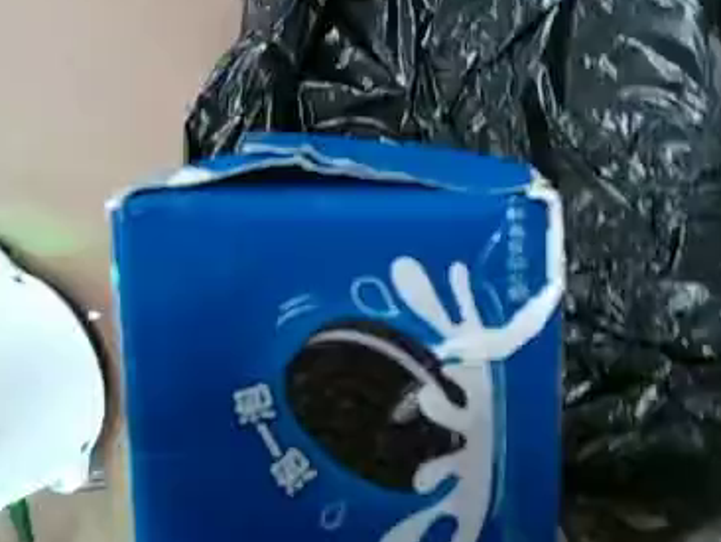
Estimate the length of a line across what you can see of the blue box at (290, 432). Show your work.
Actual size ~ 4.7 cm
Edge pixels: (131, 432), (560, 432)
Size in pixels = 560 - 131 = 429 px
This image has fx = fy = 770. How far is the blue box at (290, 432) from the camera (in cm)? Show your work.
Distance from the camera = focal length * actual size / size in pixels = 770 * 4.7 / 429 = 8.4 cm
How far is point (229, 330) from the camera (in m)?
0.08
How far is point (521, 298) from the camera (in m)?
0.08
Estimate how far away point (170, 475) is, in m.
0.09
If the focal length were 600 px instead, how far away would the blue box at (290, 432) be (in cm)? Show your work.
Distance from the camera = focal length * actual size / size in pixels = 600 * 4.7 / 429 = 6.6 cm
